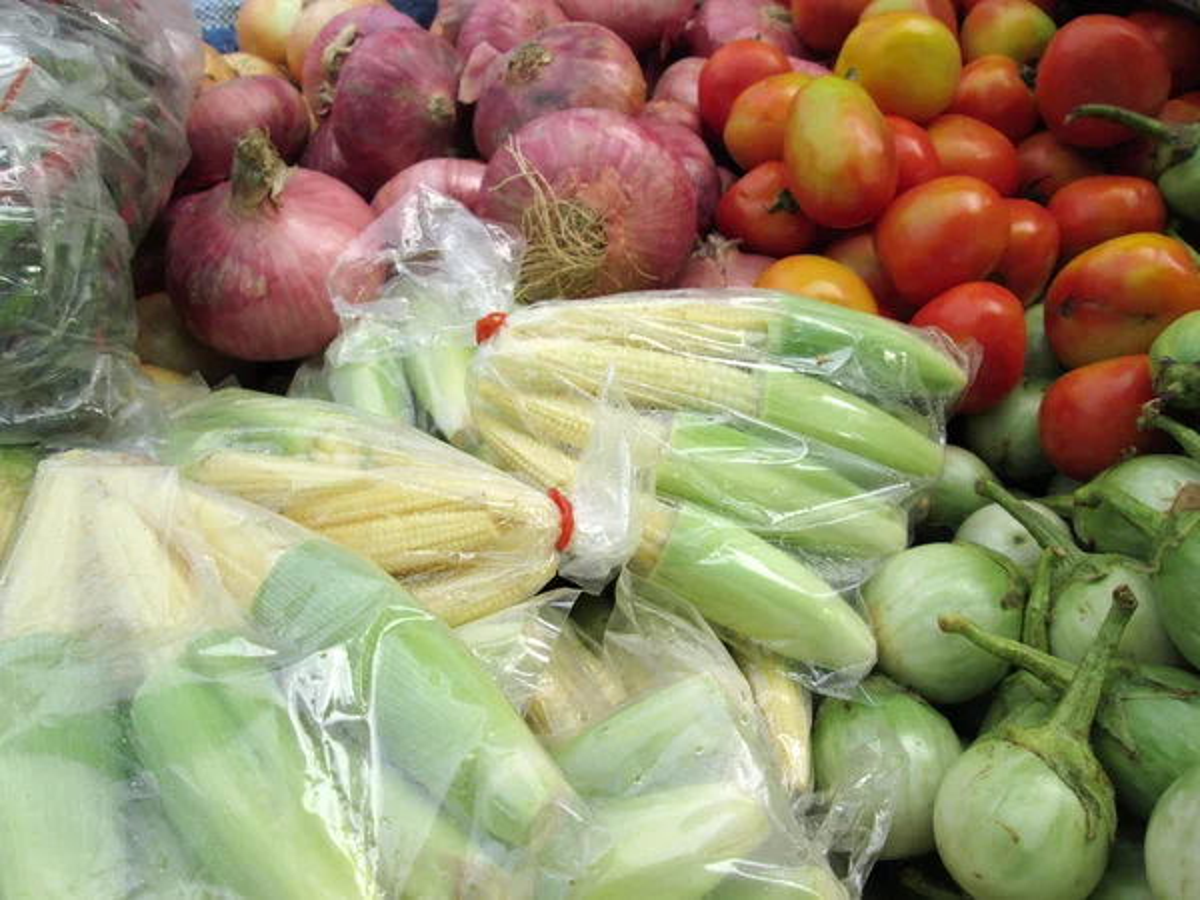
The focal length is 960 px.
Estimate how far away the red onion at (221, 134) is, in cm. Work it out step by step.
Edges: (175, 191), (300, 93)
Real size ~ 6.9 cm
Size in pixels = sqrt((300 - 175)**2 + (191 - 93)**2) = 159 px
Depth = focal length * real size / size in pixels = 960 * 6.9 / 159 = 41.7 cm
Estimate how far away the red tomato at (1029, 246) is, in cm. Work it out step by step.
Edges: (1042, 205), (1023, 305)
Real size ~ 3.9 cm
Size in pixels = sqrt((1042 - 1023)**2 + (305 - 205)**2) = 102 px
Depth = focal length * real size / size in pixels = 960 * 3.9 / 102 = 36.7 cm
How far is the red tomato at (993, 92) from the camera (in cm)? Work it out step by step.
Edges: (959, 81), (1037, 118)
Real size ~ 3.7 cm
Size in pixels = sqrt((1037 - 959)**2 + (118 - 81)**2) = 86 px
Depth = focal length * real size / size in pixels = 960 * 3.7 / 86 = 41.3 cm
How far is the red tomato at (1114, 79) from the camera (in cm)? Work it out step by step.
Edges: (1034, 82), (1170, 82)
Real size ~ 5.4 cm
Size in pixels = 1170 - 1034 = 136 px
Depth = focal length * real size / size in pixels = 960 * 5.4 / 136 = 38.1 cm
